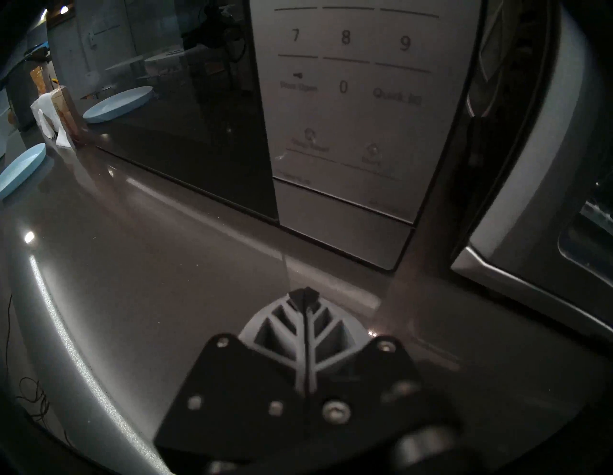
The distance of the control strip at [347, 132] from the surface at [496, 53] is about 15 inches.
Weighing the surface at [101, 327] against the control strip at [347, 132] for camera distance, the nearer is the control strip at [347, 132].
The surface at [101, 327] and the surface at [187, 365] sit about 3 inches from each other.
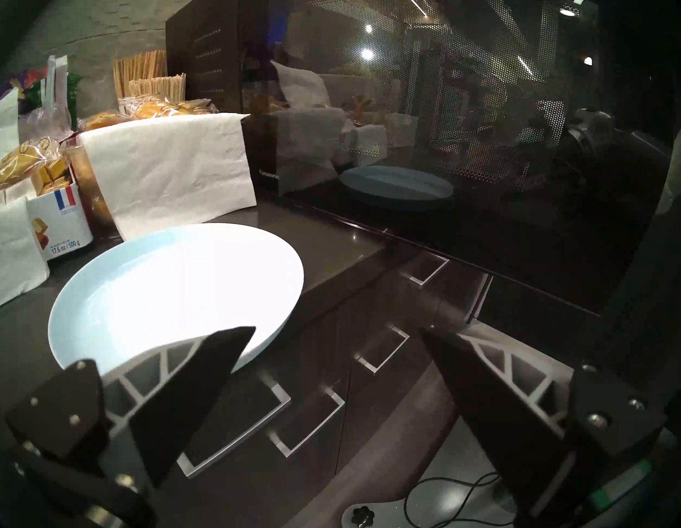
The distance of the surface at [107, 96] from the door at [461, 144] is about 26 inches.
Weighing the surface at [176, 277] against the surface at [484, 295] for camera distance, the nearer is the surface at [176, 277].
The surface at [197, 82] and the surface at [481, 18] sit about 17 inches from each other.
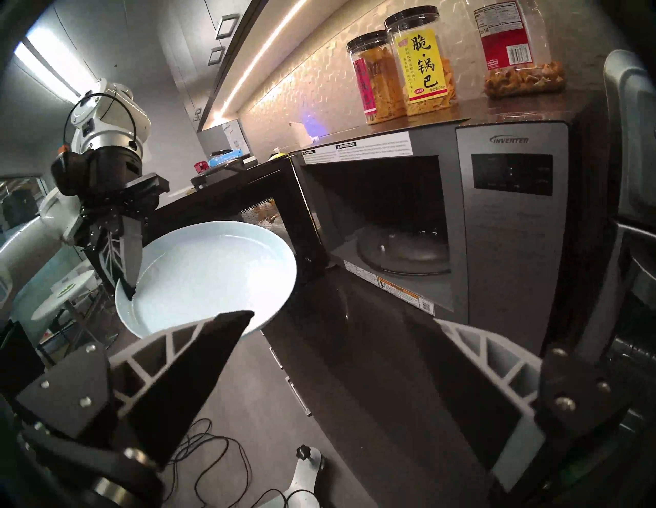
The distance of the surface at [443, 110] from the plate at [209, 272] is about 16 inches.
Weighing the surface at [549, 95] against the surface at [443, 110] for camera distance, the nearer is the surface at [549, 95].
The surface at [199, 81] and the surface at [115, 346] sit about 108 inches from each other.
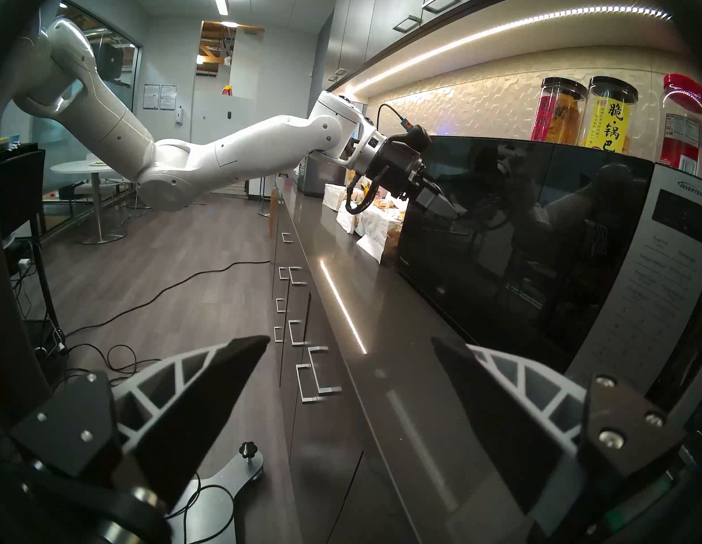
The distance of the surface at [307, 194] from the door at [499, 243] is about 44 inches.
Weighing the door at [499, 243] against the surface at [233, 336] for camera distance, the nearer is the door at [499, 243].
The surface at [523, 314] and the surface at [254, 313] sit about 68 inches from each other.
